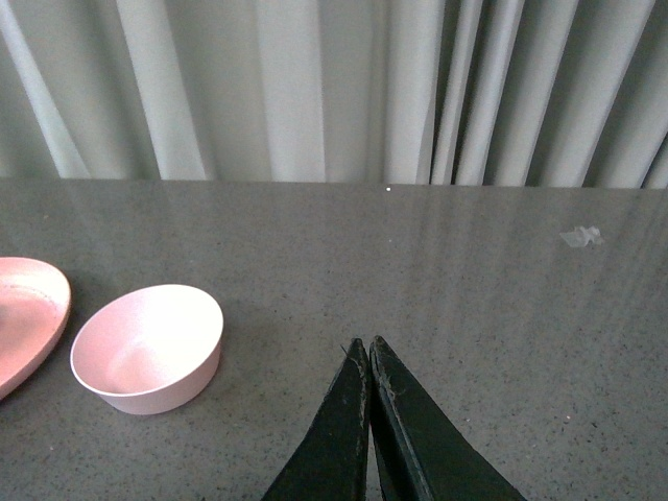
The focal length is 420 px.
Depth check: which is nearer the camera, the plate at (36,296) or the small white scrap at (580,235)?
Answer:
the plate
Measured side to side, is the bowl at (144,354) larger than 20 centimetres? (Y/N)
Answer:
N
What depth would a depth sensor at the camera report for the bowl at (144,354)? Answer in cm. No need to be exact. Write numbers in words.
Answer:
thirty-seven centimetres
